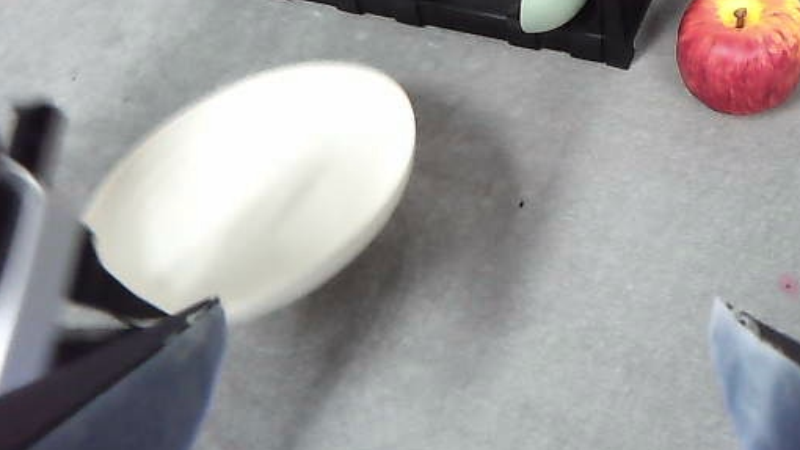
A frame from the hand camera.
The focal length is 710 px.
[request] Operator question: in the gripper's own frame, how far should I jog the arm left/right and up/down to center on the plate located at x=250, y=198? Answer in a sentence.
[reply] It's 150 mm to the left and 103 mm down in the gripper's frame.
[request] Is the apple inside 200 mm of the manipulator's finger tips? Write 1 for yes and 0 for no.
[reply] 0
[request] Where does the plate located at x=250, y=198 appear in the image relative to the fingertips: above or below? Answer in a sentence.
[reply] In the image, the plate located at x=250, y=198 is above the fingertips.
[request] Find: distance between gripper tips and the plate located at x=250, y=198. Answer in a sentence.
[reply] I estimate 356 mm.
